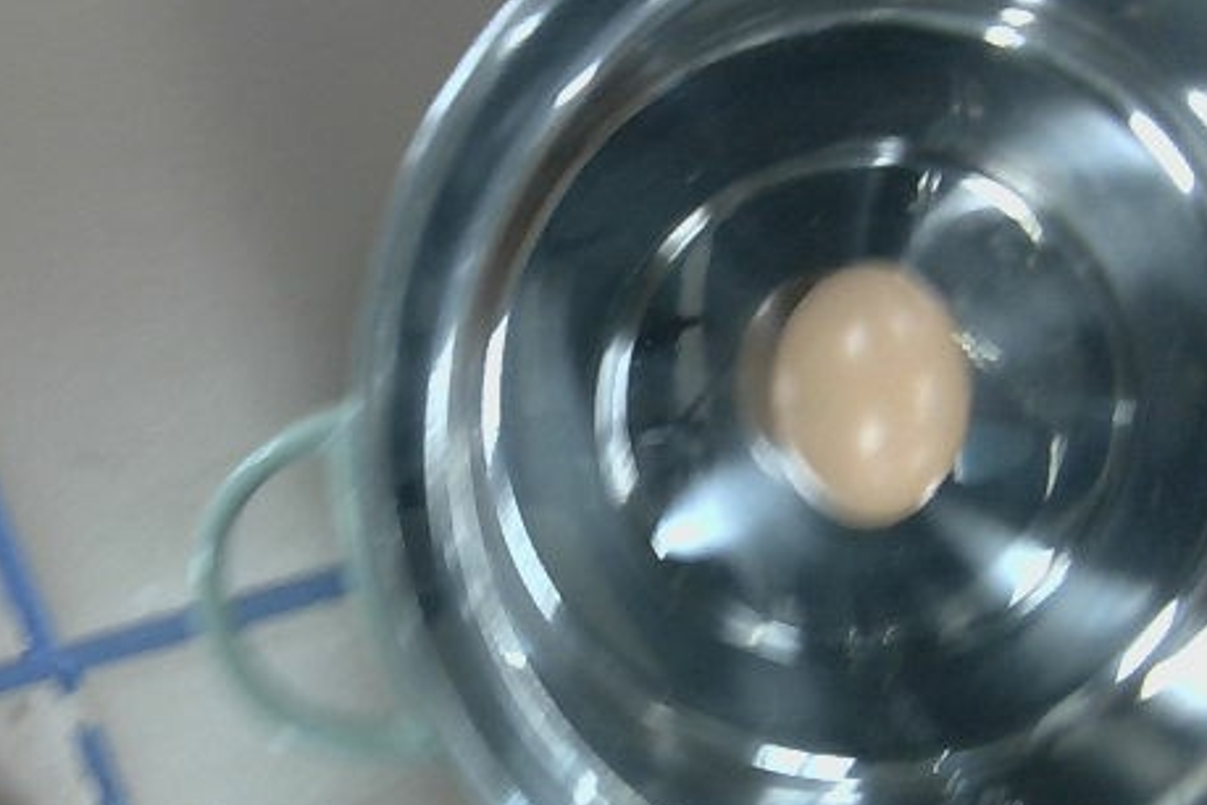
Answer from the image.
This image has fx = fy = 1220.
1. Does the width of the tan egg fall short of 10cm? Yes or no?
yes
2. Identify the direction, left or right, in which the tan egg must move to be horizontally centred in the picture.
left
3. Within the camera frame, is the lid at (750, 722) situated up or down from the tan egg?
down
